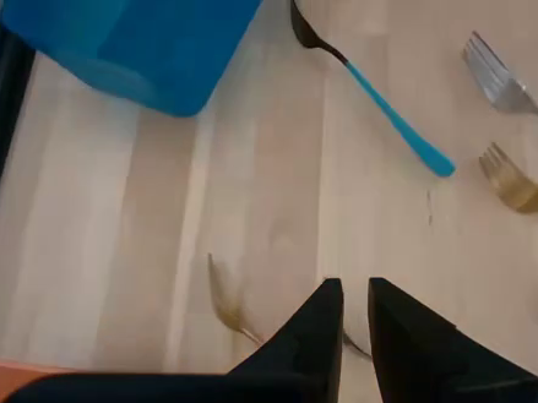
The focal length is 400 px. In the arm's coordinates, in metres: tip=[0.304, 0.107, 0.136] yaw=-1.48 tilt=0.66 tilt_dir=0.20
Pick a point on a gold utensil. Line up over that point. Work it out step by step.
Gold utensil: at (228, 300)
Spot straight below the gripper: (352, 326)
Error right in the picture ≈ -0.081 m
Error up in the picture ≈ 0.016 m
Picture right, in the arm's axes = (cos(yaw), sin(yaw)) = (cos(-1.48), sin(-1.48)) = (0.091, -0.996)
Picture up, in the arm's axes = (-sin(yaw), cos(yaw)) = (0.996, 0.091)
Move = error right × picture right + error up × picture up = -0.081 × (0.091, -0.996) + 0.016 × (0.996, 0.091) = (0.009, 0.082) m
Target = tip + move = (0.304, 0.107) + (0.009, 0.082) = (0.313, 0.189) m
Distance to move = √(0.009² + 0.082²) = 0.082 m
Already lined up (within 0.02 m)? 0.082 ≥ 0.02, so no
